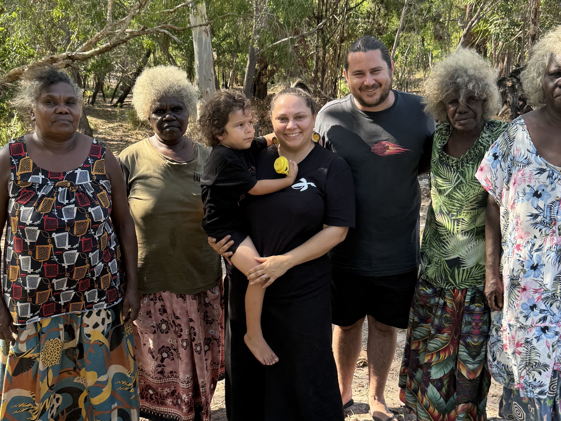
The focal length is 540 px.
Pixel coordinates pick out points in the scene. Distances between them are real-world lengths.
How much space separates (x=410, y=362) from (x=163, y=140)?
5.70 ft

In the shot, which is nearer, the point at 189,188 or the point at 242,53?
the point at 189,188

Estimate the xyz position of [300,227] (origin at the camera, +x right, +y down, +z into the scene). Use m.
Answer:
(0.09, 0.08, 2.36)

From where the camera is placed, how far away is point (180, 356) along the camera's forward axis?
2.87 m

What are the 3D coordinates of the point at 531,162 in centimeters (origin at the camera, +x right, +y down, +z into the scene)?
(108, -21, 227)

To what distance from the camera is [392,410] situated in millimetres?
3188

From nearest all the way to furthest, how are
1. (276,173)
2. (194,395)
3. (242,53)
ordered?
1. (276,173)
2. (194,395)
3. (242,53)

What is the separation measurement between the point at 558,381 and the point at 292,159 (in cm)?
156

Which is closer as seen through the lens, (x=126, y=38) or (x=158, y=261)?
(x=158, y=261)

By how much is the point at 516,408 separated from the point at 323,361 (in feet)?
3.00

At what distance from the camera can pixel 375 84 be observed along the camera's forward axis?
2.74m

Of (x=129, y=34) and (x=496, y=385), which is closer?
(x=496, y=385)

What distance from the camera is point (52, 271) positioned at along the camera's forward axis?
94.1 inches

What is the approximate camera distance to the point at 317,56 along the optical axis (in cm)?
1386

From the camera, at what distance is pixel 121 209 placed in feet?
8.56

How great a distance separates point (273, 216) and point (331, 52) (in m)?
12.5

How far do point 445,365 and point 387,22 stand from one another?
1464 cm

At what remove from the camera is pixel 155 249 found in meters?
2.79

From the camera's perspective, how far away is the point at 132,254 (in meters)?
2.67

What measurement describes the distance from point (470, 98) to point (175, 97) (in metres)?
1.50

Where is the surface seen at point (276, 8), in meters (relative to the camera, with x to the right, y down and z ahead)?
(-0.08, -3.91, 10.35)

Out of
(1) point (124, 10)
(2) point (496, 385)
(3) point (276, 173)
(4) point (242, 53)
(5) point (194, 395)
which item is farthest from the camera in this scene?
(4) point (242, 53)

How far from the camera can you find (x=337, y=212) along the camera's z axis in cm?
239
